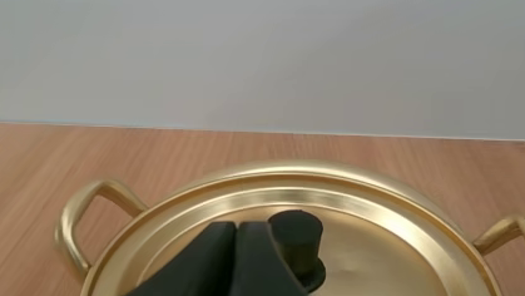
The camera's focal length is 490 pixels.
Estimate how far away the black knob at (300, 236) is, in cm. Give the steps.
True span ≈ 3.4 cm
Edge pixels: (289, 210), (321, 284)
Apparent span = √((321 - 289)² + (284 - 210)²) = 81 px
Depth = focal length · true span / apparent span = 490 · 3.4 / 81 = 20.6 cm
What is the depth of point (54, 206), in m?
0.350
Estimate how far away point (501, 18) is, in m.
0.387
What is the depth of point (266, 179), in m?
0.275
